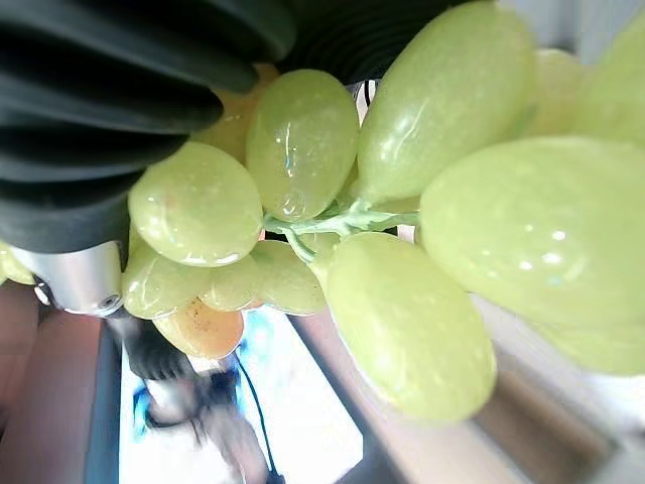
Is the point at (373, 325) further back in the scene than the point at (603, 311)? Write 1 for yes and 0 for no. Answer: 1
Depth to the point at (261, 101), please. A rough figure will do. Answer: ~71 mm
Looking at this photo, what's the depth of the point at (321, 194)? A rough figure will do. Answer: ~78 mm
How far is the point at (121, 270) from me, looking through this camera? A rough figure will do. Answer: ~84 mm
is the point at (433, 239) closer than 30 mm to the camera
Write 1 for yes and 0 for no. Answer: 0
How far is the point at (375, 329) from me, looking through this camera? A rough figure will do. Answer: ~66 mm
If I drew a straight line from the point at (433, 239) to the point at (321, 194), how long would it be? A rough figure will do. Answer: ~29 mm
